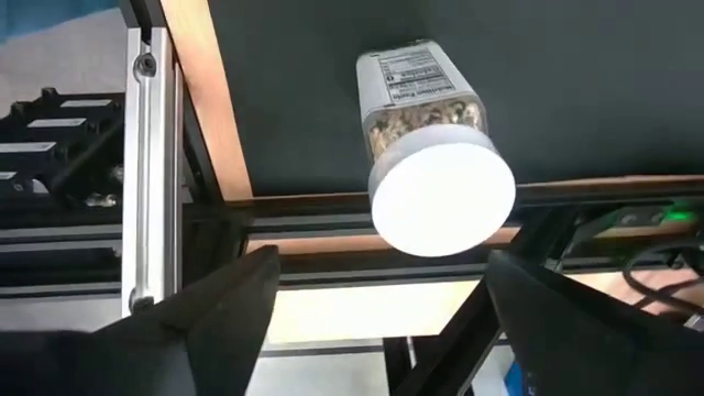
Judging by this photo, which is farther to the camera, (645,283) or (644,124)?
(645,283)

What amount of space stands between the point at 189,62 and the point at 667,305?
37.8 cm

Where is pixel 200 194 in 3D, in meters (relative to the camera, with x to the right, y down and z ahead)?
(-0.099, -0.004, 0.231)

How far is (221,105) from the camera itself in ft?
0.639

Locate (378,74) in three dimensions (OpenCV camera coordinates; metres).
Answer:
(0.010, -0.052, 0.148)

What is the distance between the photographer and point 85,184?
0.826ft

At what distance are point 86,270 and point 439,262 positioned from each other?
247 millimetres

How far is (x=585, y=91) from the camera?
7.76 inches

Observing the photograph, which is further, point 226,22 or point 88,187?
point 88,187

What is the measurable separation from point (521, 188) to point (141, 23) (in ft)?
0.765

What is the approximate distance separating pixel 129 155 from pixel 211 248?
0.069 metres

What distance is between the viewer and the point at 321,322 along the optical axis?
0.966ft

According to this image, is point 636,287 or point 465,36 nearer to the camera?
point 465,36

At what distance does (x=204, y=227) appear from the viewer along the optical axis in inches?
8.69

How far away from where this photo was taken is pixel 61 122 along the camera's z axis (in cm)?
30.3

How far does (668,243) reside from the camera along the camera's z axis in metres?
0.252

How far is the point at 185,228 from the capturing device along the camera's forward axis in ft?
0.715

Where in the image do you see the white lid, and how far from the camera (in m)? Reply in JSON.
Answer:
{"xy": [442, 204], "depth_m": 0.111}
